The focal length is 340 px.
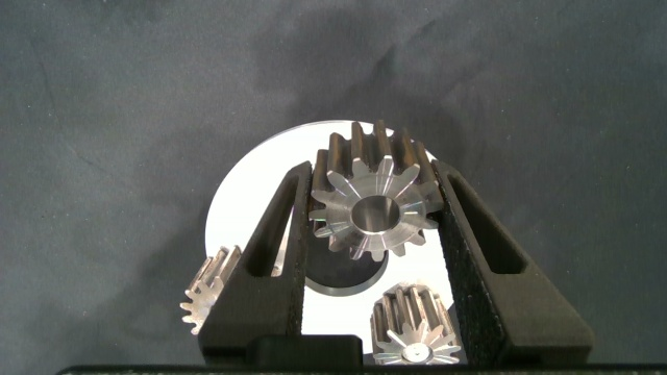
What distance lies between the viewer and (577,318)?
0.216ft

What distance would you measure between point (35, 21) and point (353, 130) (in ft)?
0.47

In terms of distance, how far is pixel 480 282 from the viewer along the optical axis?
75 millimetres

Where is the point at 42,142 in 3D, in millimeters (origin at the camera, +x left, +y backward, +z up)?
(141, -160, 22)

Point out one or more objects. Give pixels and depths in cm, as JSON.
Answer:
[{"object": "larger gear", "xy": [371, 213], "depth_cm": 10.6}]

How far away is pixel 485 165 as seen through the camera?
0.16 meters

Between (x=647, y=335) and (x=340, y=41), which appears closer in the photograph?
(x=340, y=41)

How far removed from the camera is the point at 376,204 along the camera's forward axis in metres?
0.11

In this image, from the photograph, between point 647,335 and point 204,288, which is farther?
point 647,335

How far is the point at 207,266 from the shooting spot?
0.523ft

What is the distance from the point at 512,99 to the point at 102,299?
0.24m

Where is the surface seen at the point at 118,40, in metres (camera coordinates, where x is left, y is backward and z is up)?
(0.094, -0.143, 0.063)

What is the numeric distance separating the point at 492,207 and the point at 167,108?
0.534 feet

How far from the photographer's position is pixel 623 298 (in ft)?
0.62

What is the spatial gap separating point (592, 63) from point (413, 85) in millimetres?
77

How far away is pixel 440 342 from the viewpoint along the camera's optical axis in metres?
0.16

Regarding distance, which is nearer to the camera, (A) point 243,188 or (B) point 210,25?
(B) point 210,25

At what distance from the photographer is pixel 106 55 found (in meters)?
0.15
